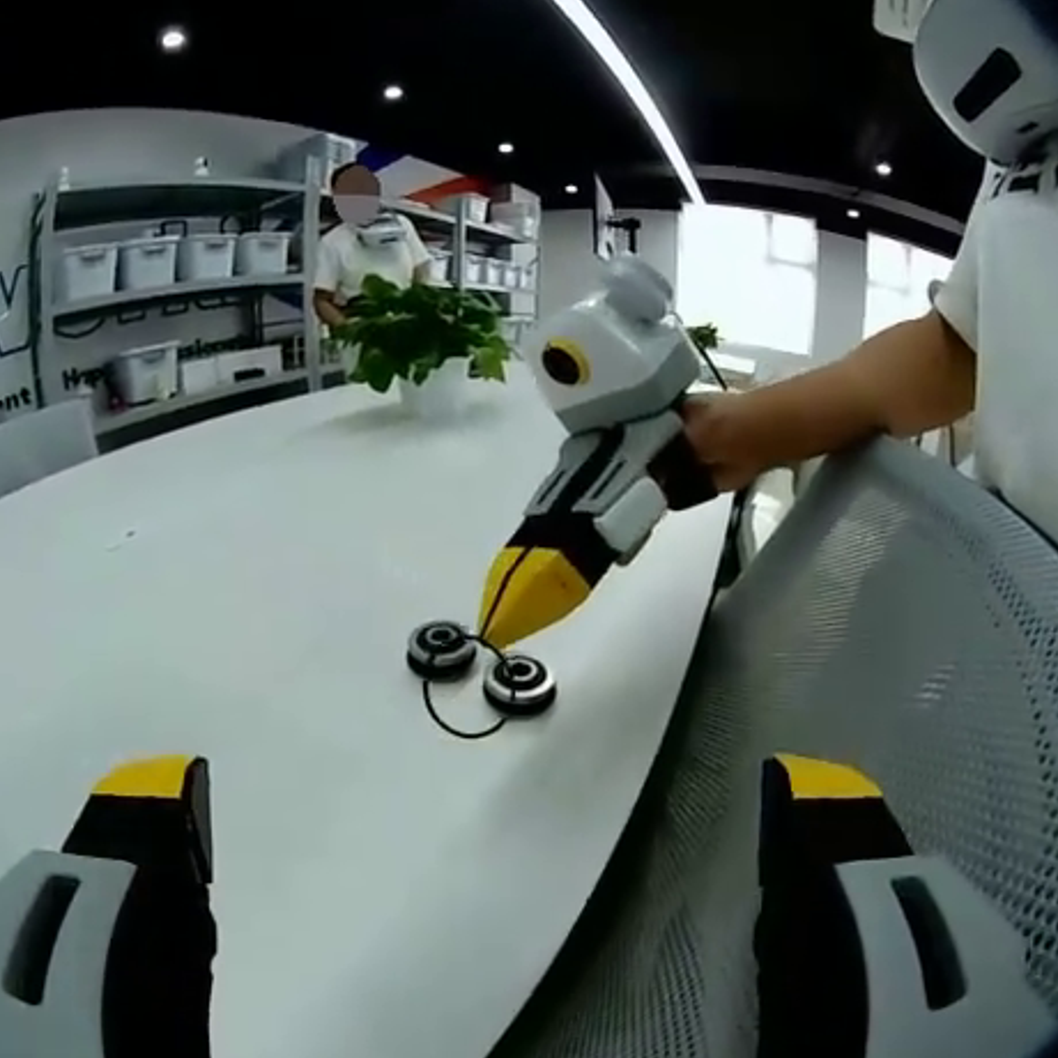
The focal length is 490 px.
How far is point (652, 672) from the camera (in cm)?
30.4
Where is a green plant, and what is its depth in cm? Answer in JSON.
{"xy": [405, 332], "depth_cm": 85.4}
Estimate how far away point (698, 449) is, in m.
0.24
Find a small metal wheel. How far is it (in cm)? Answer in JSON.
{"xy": [440, 647], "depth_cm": 29.5}
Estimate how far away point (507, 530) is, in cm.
49.7
